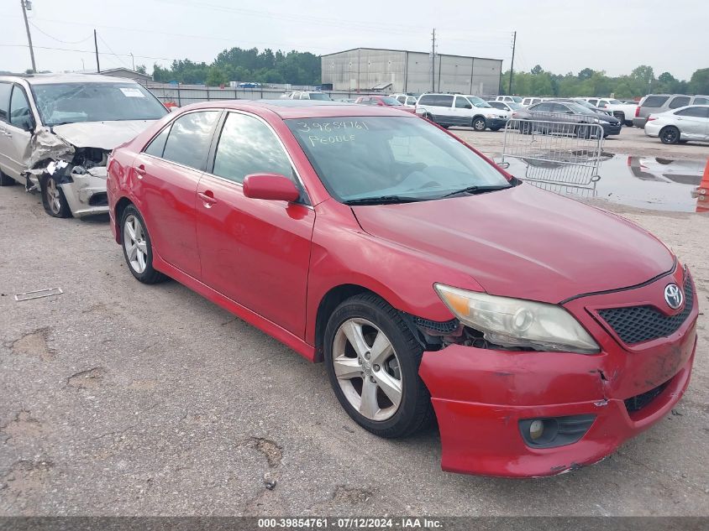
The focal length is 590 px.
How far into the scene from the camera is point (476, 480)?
2.70 metres

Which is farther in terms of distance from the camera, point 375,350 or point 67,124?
point 67,124

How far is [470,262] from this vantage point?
259 cm

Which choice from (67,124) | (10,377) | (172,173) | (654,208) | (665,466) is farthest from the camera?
(654,208)

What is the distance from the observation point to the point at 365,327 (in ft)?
9.61

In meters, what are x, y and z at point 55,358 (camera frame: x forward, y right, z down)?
(3.81, -1.93, 0.60)

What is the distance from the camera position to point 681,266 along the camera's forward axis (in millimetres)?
3136

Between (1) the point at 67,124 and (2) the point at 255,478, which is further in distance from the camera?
(1) the point at 67,124

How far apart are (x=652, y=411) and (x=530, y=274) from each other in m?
0.82

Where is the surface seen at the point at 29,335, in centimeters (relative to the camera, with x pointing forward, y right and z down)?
(414, -228, 50)

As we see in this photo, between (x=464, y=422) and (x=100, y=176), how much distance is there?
6.04 meters

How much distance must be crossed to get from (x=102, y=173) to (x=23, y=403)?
4.40m

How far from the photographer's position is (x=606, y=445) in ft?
7.95

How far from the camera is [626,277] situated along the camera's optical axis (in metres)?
2.62

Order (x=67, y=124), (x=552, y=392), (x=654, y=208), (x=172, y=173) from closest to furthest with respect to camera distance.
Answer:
(x=552, y=392)
(x=172, y=173)
(x=67, y=124)
(x=654, y=208)

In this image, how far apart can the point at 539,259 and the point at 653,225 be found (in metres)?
5.87

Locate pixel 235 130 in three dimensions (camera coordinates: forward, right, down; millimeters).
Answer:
(3978, -802, -913)

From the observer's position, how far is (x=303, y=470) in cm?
274

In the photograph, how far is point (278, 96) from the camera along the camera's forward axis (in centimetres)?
4400

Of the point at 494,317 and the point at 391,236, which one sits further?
the point at 391,236

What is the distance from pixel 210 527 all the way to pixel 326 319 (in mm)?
1184

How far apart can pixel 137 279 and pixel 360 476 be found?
3.34 meters

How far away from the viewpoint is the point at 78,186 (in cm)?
706
